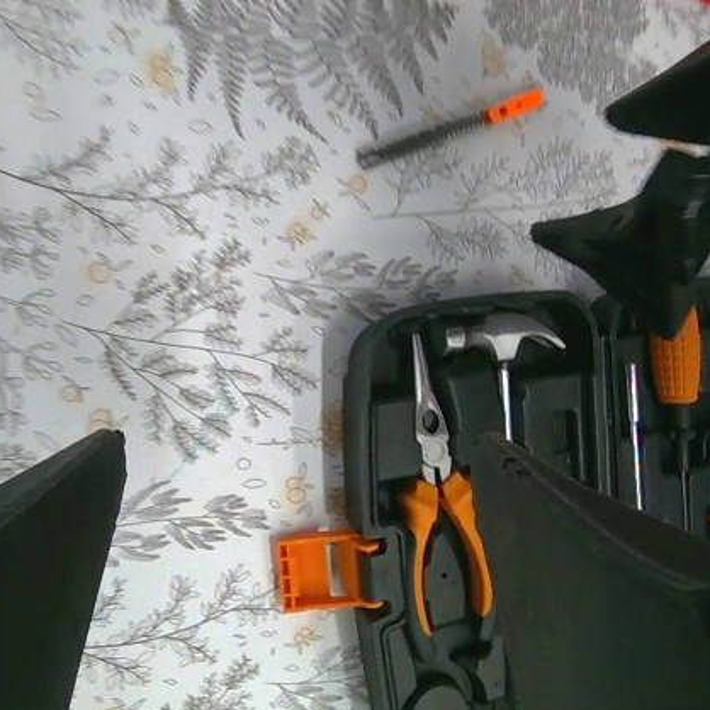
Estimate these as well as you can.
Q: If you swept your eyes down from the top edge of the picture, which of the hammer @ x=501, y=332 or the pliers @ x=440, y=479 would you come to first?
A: The hammer
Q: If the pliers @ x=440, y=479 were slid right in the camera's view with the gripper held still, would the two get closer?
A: No
